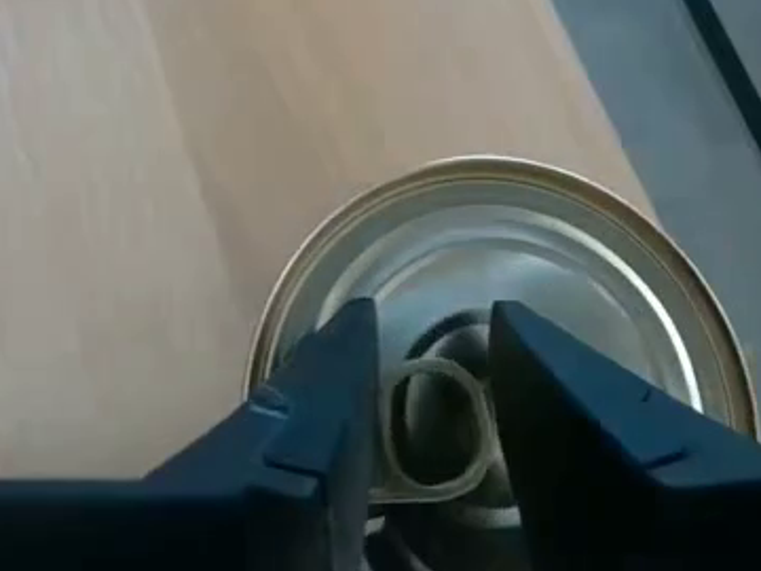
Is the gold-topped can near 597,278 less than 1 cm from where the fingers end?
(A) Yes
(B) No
(B) No
